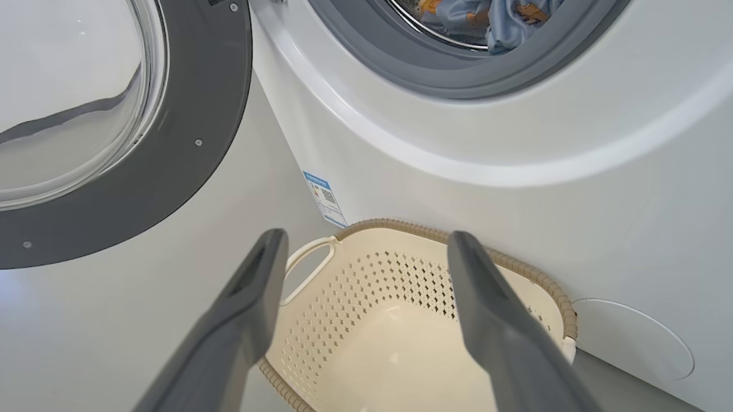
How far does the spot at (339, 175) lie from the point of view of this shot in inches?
20.9
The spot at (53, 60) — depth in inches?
13.1
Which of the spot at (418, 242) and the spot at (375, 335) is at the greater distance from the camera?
spot at (375, 335)
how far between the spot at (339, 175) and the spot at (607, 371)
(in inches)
14.0
